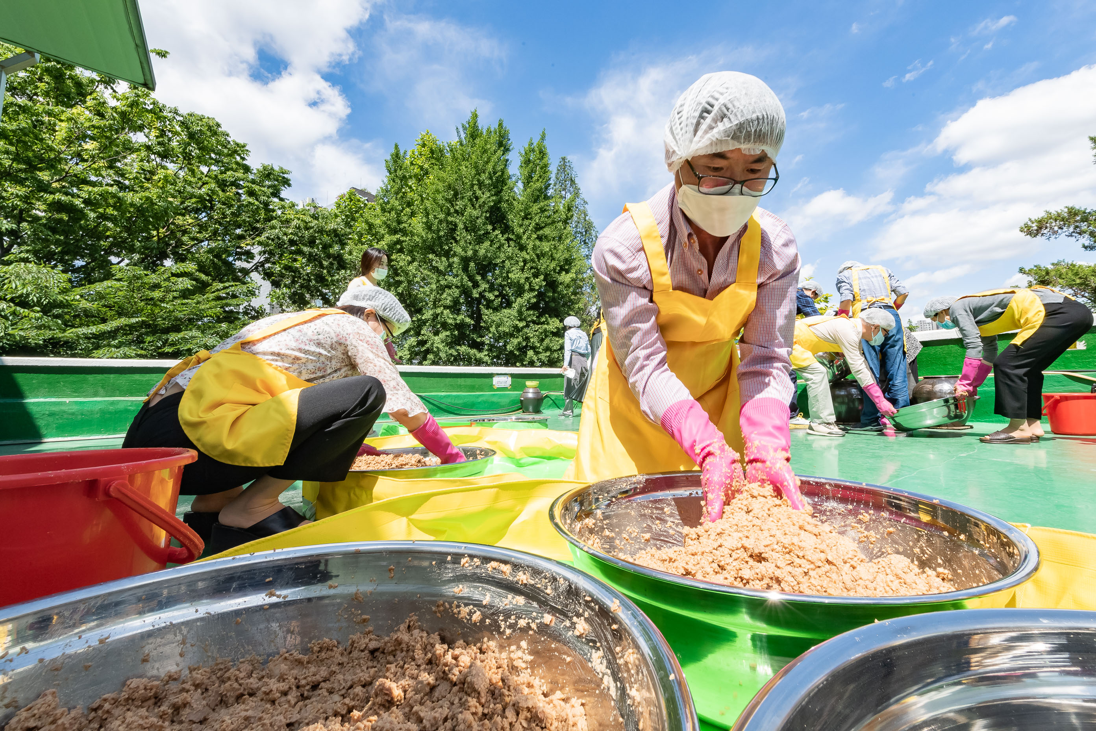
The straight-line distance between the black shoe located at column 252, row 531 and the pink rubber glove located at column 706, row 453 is 115 cm.
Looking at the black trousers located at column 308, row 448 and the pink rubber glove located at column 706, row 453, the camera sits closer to the pink rubber glove.
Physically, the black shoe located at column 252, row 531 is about 25 cm in length.
